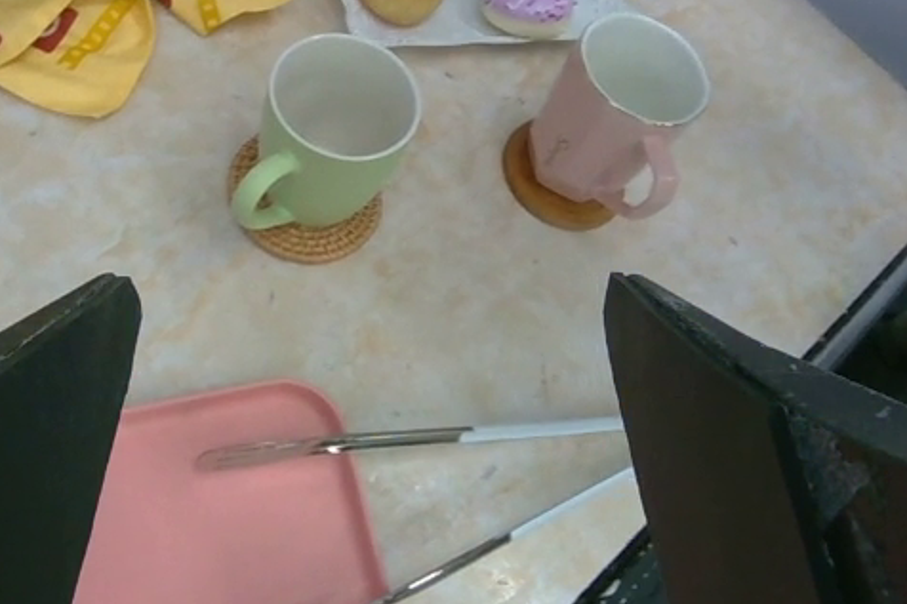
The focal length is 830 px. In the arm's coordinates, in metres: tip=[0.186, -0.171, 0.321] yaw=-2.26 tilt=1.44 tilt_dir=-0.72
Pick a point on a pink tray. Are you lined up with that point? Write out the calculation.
Pink tray: at (233, 551)
Where the gripper would land, going straight down: (229, 558)
Gap right in the picture ~ 0.001 m
Gap up in the picture ~ 0.003 m
Picture right, in the arm's axes = (cos(yaw), sin(yaw)) = (cos(-2.26), sin(-2.26)) = (-0.636, -0.772)
Picture up, in the arm's axes = (-sin(yaw), cos(yaw)) = (0.772, -0.636)
Move = gap right * picture right + gap up * picture up = 0.001 * (-0.636, -0.772) + 0.003 * (0.772, -0.636) = (0.002, -0.003) m
Goal = tip + move = (0.186, -0.171) + (0.002, -0.003) = (0.188, -0.174) m
Length of the move = sqrt(0.002**2 + (-0.003)**2) = 0.004 m
Lined up (within 0.02 m)? 0.004 < 0.02, so yes
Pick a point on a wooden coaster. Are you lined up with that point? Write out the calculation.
Wooden coaster: at (302, 244)
Where the gripper would land, going straight down: (229, 558)
Gap right in the picture ~ 0.027 m
Gap up in the picture ~ 0.176 m
Picture right, in the arm's axes = (cos(yaw), sin(yaw)) = (cos(-2.26), sin(-2.26)) = (-0.636, -0.772)
Picture up, in the arm's axes = (-sin(yaw), cos(yaw)) = (0.772, -0.636)
Move = gap right * picture right + gap up * picture up = 0.027 * (-0.636, -0.772) + 0.176 * (0.772, -0.636) = (0.119, -0.133) m
Goal = tip + move = (0.186, -0.171) + (0.119, -0.133) = (0.305, -0.304) m
Length of the move = sqrt(0.119**2 + (-0.133)**2) = 0.178 m
Lined up (within 0.02 m)? 0.178 >= 0.02, so no
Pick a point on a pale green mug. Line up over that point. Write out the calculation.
Pale green mug: at (340, 94)
Where the gripper would land, going straight down: (229, 558)
Gap right in the picture ~ 0.036 m
Gap up in the picture ~ 0.241 m
Picture right, in the arm's axes = (cos(yaw), sin(yaw)) = (cos(-2.26), sin(-2.26)) = (-0.636, -0.772)
Picture up, in the arm's axes = (-sin(yaw), cos(yaw)) = (0.772, -0.636)
Move = gap right * picture right + gap up * picture up = 0.036 * (-0.636, -0.772) + 0.241 * (0.772, -0.636) = (0.163, -0.181) m
Goal = tip + move = (0.186, -0.171) + (0.163, -0.181) = (0.349, -0.352) m
Length of the move = sqrt(0.163**2 + (-0.181)**2) = 0.244 m
Lined up before moving (within 0.02 m)? 0.244 >= 0.02, so no
